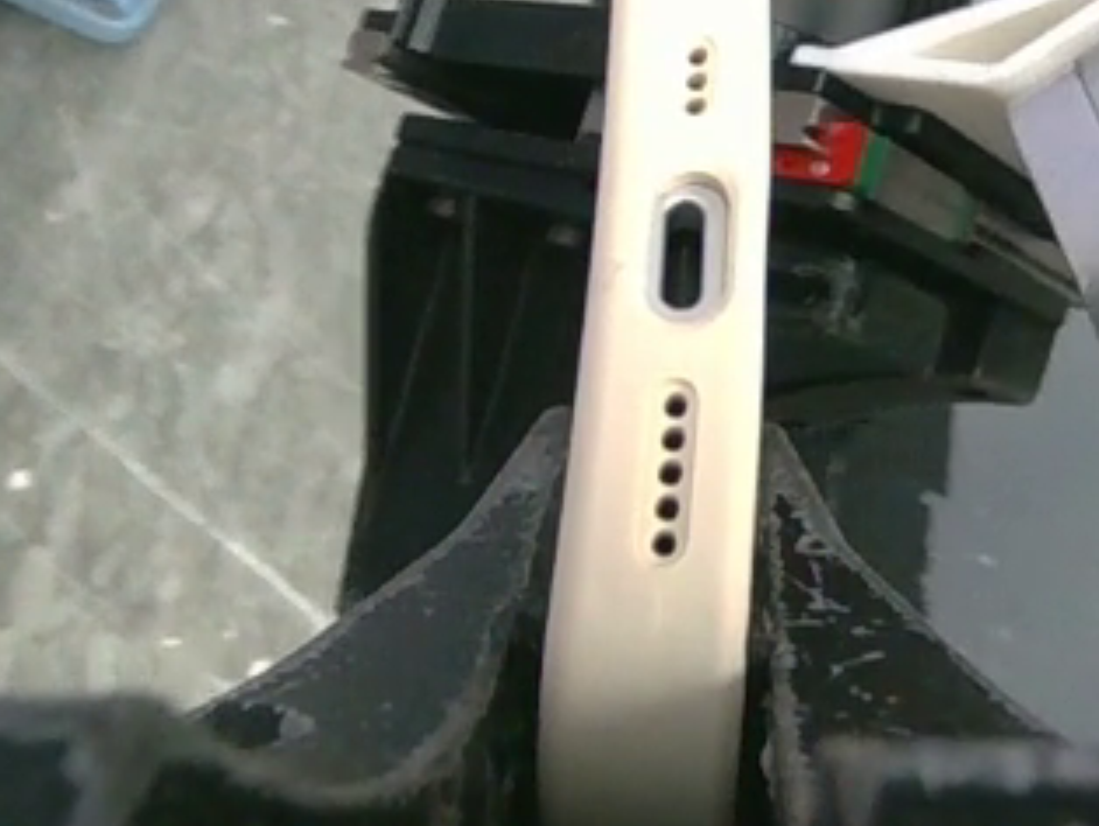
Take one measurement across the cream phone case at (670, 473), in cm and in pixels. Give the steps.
True size ≈ 1.1 cm
Endpoints: (569, 467), (758, 480)
Apparent size = √((758 − 569)² + (480 − 467)²) = 189 px
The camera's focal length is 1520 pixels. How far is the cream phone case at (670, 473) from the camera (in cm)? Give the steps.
Distance from the camera = focal length × true size ÷ apparent size = 1520 × 1.1 ÷ 189 = 8.8 cm
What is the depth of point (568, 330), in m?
0.229
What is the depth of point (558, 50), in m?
0.211
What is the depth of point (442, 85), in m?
0.233
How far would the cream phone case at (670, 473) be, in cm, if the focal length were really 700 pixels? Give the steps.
Distance from the camera = focal length × true size ÷ apparent size = 700 × 1.1 ÷ 189 = 4.1 cm
